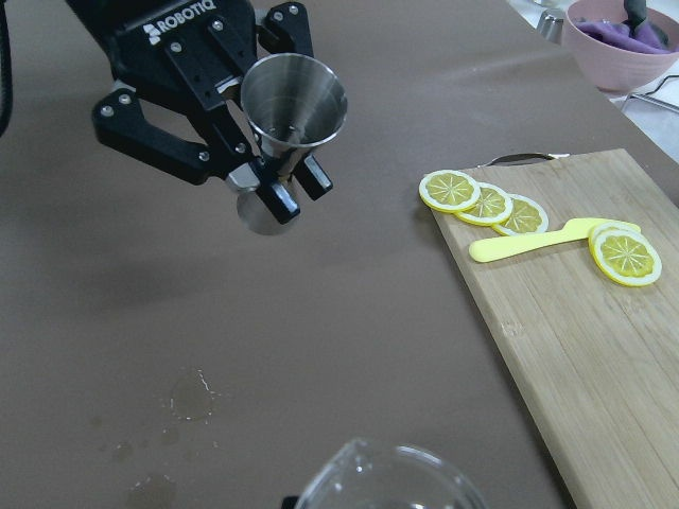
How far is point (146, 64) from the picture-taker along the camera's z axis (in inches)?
9.82

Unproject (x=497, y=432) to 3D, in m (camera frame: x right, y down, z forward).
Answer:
(0.111, 0.128, 0.349)

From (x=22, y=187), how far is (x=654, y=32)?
914 mm

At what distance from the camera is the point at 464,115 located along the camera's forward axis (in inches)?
23.33

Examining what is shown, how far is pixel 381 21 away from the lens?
2.406 ft

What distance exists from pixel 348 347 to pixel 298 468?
0.097 meters

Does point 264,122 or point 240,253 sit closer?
point 264,122

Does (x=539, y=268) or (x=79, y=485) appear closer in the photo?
(x=79, y=485)

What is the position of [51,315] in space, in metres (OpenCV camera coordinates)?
(-0.230, 0.050, 0.389)

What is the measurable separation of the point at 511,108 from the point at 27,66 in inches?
23.81

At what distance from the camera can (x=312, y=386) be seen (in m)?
0.364

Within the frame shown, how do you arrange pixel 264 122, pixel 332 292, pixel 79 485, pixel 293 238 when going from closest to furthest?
pixel 264 122 < pixel 79 485 < pixel 332 292 < pixel 293 238

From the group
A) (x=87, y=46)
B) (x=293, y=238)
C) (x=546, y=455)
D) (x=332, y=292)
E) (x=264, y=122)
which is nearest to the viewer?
(x=264, y=122)

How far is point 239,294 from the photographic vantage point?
41.2 centimetres

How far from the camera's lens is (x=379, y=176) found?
1.686ft

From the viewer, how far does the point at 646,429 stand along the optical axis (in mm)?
339

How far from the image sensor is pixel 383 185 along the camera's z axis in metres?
0.506

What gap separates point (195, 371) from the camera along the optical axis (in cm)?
36.6

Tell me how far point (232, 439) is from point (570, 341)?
262mm

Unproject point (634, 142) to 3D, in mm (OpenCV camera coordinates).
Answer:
(344, -129, 573)

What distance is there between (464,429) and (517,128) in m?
0.376

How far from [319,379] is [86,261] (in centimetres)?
23.0

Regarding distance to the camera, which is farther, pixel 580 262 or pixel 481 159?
pixel 481 159
